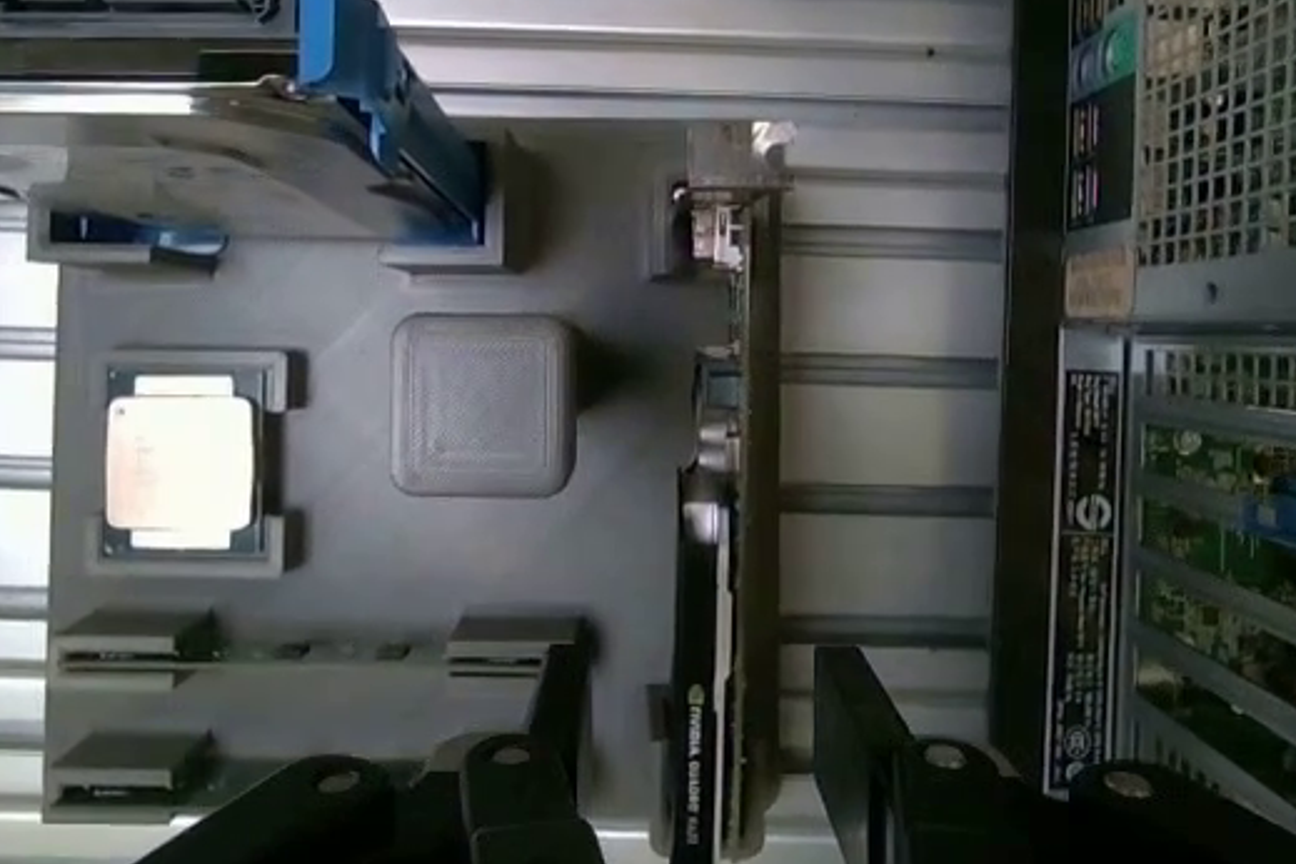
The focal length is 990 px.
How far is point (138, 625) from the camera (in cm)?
27.0
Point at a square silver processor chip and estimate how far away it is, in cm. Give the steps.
Position in the image: (183, 453)
Edge pixels: (181, 395), (181, 548)
Size in the image = 548 − 395 = 153 px
Physical size ≈ 4.2 cm
Distance from the camera = focal length × physical size / size in the image = 990 × 4.2 / 153 = 27.2 cm
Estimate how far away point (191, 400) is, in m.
0.27
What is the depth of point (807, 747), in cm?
29.1
